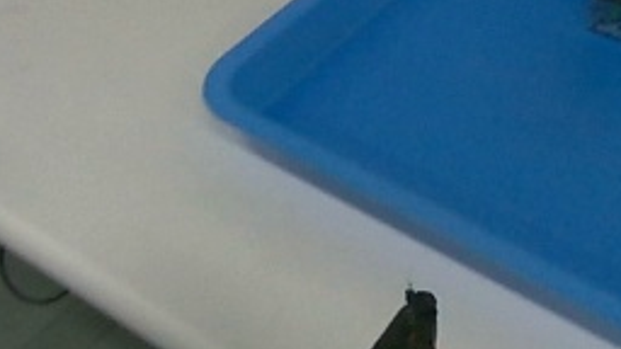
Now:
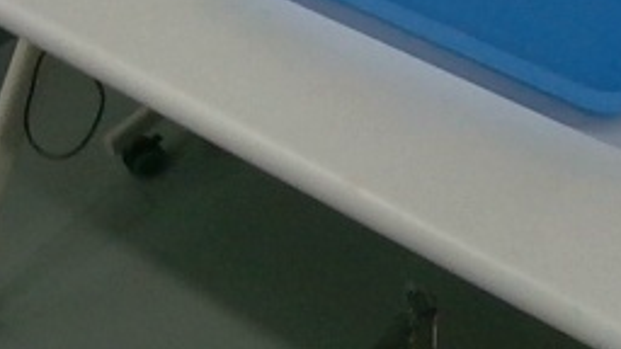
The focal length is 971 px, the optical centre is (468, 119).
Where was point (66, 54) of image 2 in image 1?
[42, 263]
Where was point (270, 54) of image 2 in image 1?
[296, 269]
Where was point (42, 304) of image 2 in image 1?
out of view
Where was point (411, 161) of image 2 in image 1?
out of view
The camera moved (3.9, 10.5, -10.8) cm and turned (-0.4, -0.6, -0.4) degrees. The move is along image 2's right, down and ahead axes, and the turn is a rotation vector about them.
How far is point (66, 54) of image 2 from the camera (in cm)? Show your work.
Same point in image 1: (42, 263)
Lens distortion: small
With the camera's turn undone = (42, 263) rotated by (0.4, 0.6, 0.4) degrees = (54, 253)
Shift in y = 253 − 54 = 199 px
Pixels from centre = 253 − 119 = 134 px
Depth = (focal length × move down − pixels from centre × move ahead) ÷ shift = (971 × 10.5 − 134 × (-10.8)) ÷ 199 = (10195.5 − (-1447.2)) ÷ 199 = 11642.7 ÷ 199 = 58.5 cm
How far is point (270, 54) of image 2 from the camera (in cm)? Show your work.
Same point in image 1: (296, 269)
Lens distortion: small
With the camera's turn undone = (296, 269) rotated by (0.4, 0.6, 0.4) degrees = (306, 261)
Shift in y = 261 − 54 = 207 px
Pixels from centre = 261 − 119 = 142 px
Depth = (focal length × move down − pixels from centre × move ahead) ÷ shift = (971 × 10.5 − 142 × (-10.8)) ÷ 207 = (10195.5 − (-1533.6)) ÷ 207 = 11729.1 ÷ 207 = 56.7 cm
